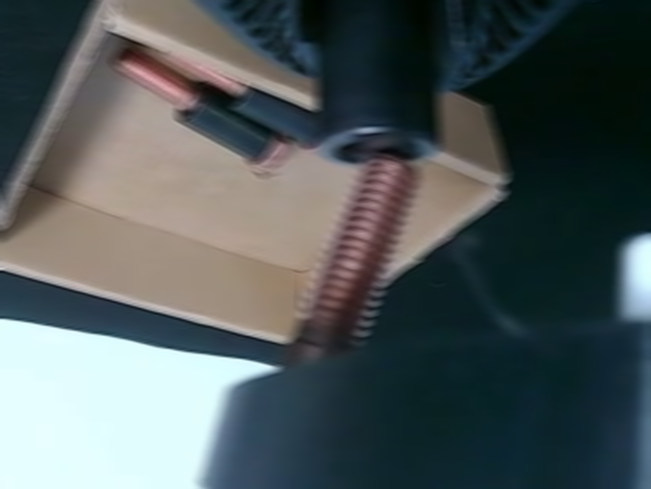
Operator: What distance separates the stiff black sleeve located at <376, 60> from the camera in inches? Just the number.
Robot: 4
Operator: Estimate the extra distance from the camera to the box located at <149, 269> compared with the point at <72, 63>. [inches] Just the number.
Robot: 4
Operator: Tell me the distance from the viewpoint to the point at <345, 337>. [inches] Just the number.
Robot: 4
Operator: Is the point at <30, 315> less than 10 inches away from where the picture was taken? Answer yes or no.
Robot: No.
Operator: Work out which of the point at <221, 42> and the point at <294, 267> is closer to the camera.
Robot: point at <221, 42>
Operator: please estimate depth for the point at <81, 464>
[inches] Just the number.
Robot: 17
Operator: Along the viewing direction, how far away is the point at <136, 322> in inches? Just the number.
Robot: 18
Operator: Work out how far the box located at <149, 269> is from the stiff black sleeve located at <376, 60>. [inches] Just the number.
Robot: 11
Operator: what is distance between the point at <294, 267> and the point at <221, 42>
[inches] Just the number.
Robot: 7
